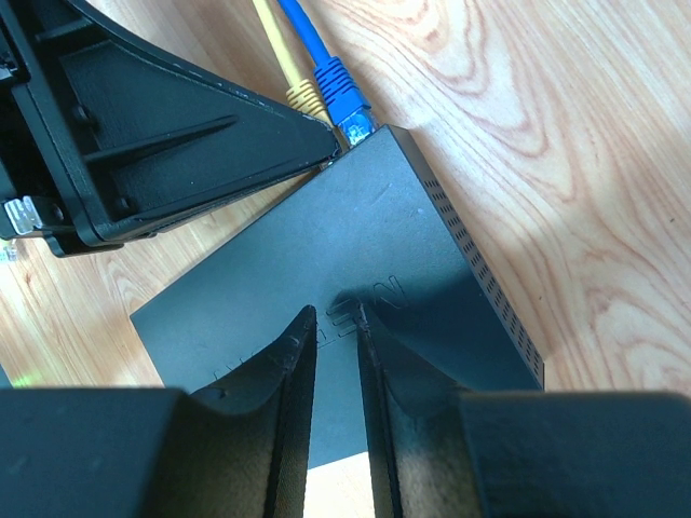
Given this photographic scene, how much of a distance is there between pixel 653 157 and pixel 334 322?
11.6 cm

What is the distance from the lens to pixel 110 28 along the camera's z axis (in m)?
0.123

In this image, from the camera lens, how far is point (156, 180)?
13.7cm

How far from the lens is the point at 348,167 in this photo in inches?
5.58

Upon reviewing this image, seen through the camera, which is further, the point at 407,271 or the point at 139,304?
the point at 139,304

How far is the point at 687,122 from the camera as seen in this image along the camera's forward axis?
0.121 m

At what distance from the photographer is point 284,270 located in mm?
161

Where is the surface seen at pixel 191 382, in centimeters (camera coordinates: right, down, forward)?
(-7.0, 5.9, 19.5)

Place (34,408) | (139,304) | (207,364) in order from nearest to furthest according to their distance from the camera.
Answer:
(34,408)
(207,364)
(139,304)

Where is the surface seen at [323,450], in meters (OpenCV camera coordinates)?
(-0.007, 0.079, 0.169)

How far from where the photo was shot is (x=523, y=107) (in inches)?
5.45

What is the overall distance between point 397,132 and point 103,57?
97 mm

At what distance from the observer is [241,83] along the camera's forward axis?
183 millimetres

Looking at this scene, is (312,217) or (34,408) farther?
(312,217)

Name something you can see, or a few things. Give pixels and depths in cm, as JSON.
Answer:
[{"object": "yellow plug", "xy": [306, 99], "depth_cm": 15.4}, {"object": "blue plug", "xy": [340, 92], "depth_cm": 14.7}]

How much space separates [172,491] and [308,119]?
0.131 m

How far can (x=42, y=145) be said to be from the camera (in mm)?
118

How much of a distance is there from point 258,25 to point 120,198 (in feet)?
0.314
